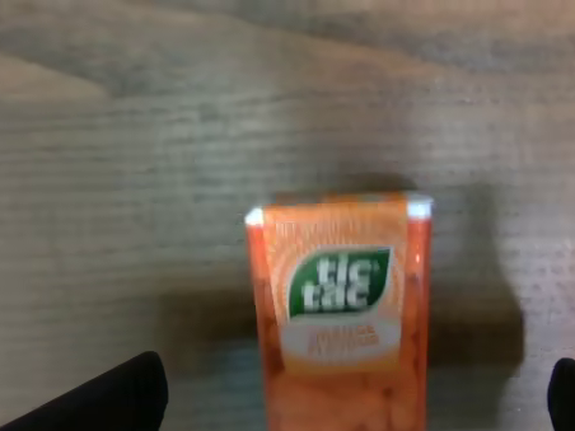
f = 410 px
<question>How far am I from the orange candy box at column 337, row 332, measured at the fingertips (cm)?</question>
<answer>Distance is 1.7 centimeters.</answer>
